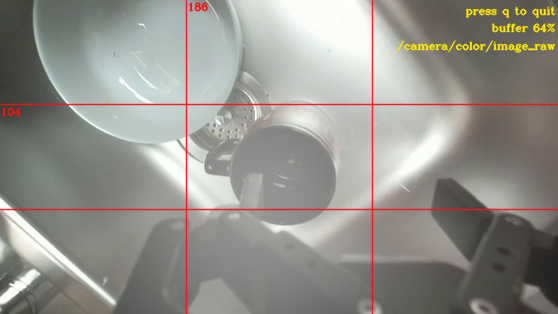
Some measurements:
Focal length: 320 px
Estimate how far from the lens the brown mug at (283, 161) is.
That's 0.256 meters.

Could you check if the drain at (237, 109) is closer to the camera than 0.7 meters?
yes

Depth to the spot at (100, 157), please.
The depth is 0.333 meters.

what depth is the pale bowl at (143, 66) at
Its depth is about 0.342 meters.

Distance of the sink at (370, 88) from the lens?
The sink at (370, 88) sits about 0.327 meters away.

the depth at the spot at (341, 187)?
Roughly 0.358 meters.

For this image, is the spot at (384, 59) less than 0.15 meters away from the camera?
no

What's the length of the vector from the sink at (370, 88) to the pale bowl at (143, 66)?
Best guess: 0.240 meters.

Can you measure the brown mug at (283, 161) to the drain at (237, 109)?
0.117 meters or so.

